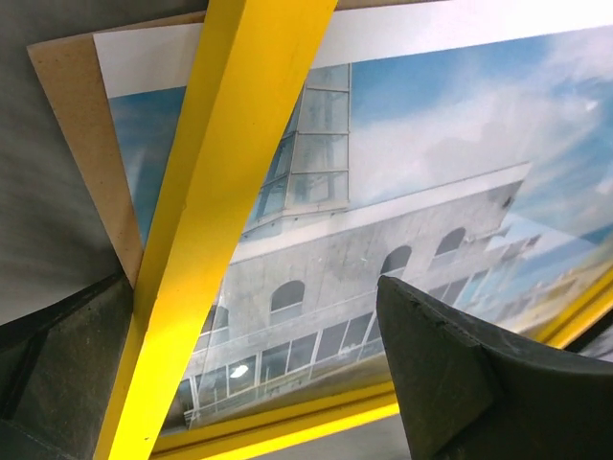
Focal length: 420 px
Measure the gap from the fingertips to the yellow frame bar at column 261, row 34. [meters] Just the number.
0.085
